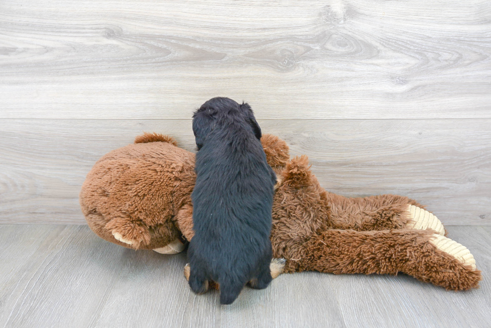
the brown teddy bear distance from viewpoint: 66.3 centimetres
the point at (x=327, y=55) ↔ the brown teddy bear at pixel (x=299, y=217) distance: 27.7 centimetres
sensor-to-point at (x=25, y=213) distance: 81.6 centimetres
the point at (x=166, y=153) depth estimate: 65.9 centimetres
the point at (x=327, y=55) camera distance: 71.5 centimetres
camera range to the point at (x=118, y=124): 74.7 centimetres
